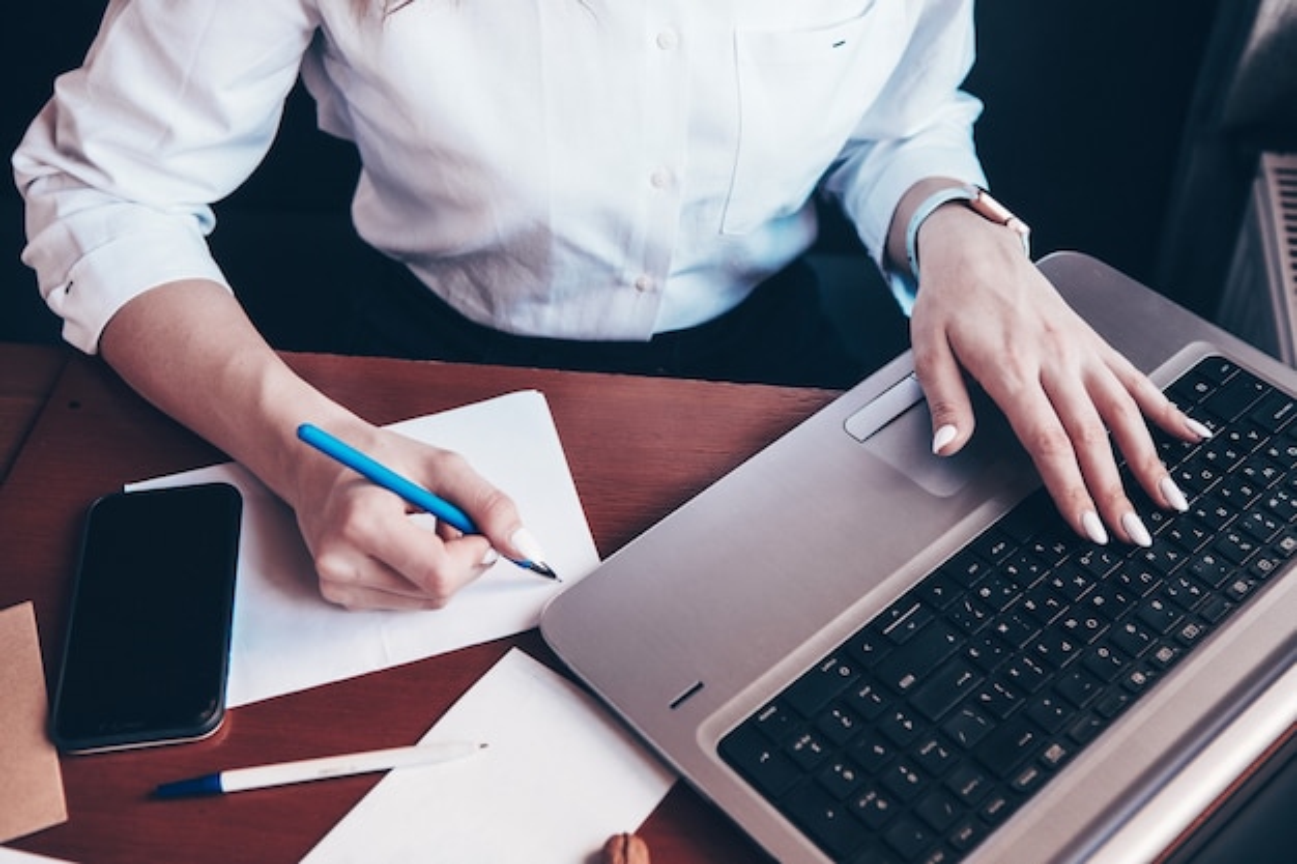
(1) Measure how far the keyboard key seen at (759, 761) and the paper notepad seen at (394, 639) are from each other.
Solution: It's about 179 mm.
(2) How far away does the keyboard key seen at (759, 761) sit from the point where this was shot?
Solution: The keyboard key seen at (759, 761) sits about 783 mm away.
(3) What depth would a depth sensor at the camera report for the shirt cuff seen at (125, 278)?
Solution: Somewhere near 945 mm.
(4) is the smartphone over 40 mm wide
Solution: Yep.
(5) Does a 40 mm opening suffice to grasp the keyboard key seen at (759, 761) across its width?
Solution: Yep.
